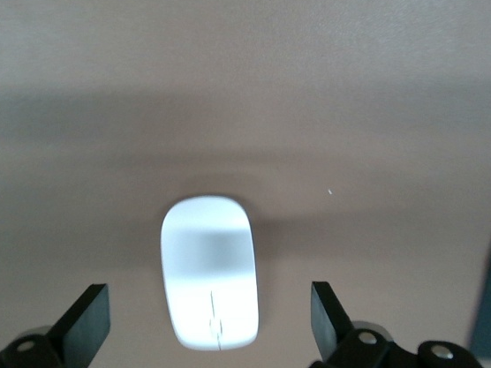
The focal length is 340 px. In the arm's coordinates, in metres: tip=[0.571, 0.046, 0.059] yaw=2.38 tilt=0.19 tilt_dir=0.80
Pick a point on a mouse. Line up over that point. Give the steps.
Mouse: pixel (209, 272)
Going straight down, the gripper lands at: (217, 234)
Gap right in the image ~ -0.006 m
Gap up in the image ~ -0.026 m
Image right, in the arm's axes = (cos(yaw), sin(yaw)) = (cos(2.38), sin(2.38)) = (-0.724, 0.690)
Image up, in the arm's axes = (-sin(yaw), cos(yaw)) = (-0.690, -0.724)
Move = gap right * image right + gap up * image up = -0.006 * (-0.724, 0.690) + (-0.026) * (-0.690, -0.724) = (0.022, 0.015) m
New position = tip + move = (0.571, 0.046) + (0.022, 0.015) = (0.593, 0.061) m
Distance to move = sqrt(0.022**2 + 0.015**2) = 0.027 m
Already lined up (within 0.02 m)? 0.027 >= 0.02, so no
